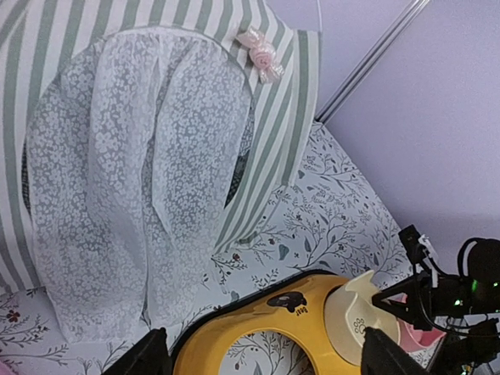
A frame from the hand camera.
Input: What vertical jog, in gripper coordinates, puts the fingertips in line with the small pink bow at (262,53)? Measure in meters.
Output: up: 0.102 m
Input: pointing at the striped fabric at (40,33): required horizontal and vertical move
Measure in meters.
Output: left: 0.132 m, up: 0.126 m
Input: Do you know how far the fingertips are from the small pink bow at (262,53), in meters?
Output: approximately 0.199 m
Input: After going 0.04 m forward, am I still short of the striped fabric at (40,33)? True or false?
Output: true
